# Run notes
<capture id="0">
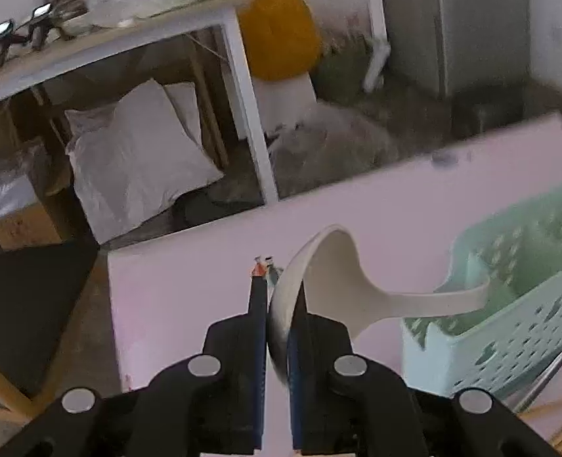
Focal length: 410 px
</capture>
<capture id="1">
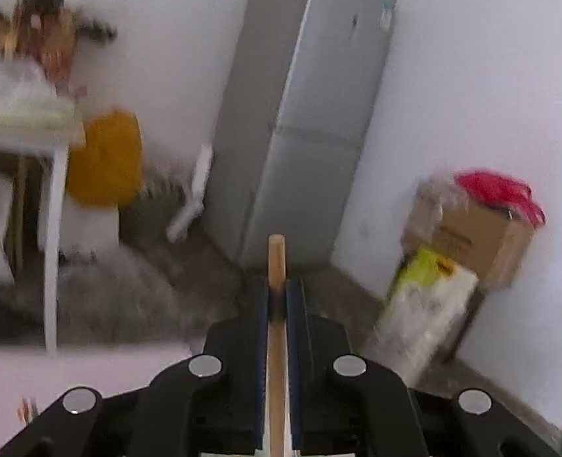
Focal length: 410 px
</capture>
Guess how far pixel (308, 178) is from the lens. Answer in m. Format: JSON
{"answer_m": 2.061}
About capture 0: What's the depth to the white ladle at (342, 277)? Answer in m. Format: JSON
{"answer_m": 0.147}
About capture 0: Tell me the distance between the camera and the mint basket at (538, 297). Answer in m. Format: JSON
{"answer_m": 0.181}
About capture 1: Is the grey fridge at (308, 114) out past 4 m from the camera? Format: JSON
{"answer": false}
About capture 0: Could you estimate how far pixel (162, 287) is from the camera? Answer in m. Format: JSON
{"answer_m": 0.455}
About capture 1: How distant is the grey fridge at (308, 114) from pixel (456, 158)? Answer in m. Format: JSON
{"answer_m": 0.759}
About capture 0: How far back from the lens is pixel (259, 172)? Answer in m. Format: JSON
{"answer_m": 1.030}
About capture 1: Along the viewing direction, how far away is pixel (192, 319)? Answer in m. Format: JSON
{"answer_m": 1.560}
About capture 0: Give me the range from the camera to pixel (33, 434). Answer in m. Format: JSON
{"answer_m": 0.058}
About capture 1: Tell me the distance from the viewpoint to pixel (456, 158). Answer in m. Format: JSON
{"answer_m": 1.800}
